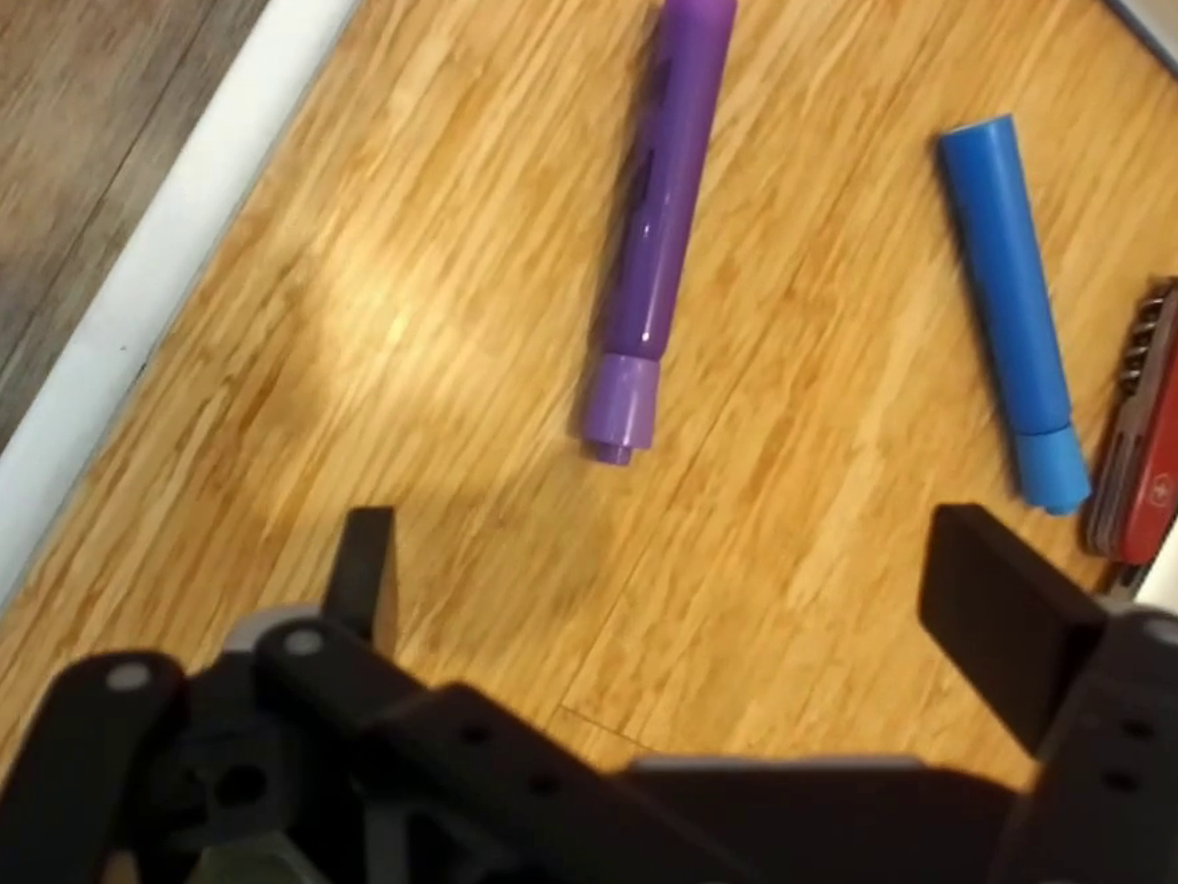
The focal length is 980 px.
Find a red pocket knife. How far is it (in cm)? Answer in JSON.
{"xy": [1170, 416], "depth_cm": 30.6}
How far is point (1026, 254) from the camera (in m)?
0.280
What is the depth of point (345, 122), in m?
0.238
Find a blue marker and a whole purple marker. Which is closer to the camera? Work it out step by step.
Blue marker: pixel (1011, 297), depth ≈ 28.5 cm
Whole purple marker: pixel (663, 201), depth ≈ 24.7 cm
Depths: 24.7 < 28.5
Closer: whole purple marker
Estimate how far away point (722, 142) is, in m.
0.267
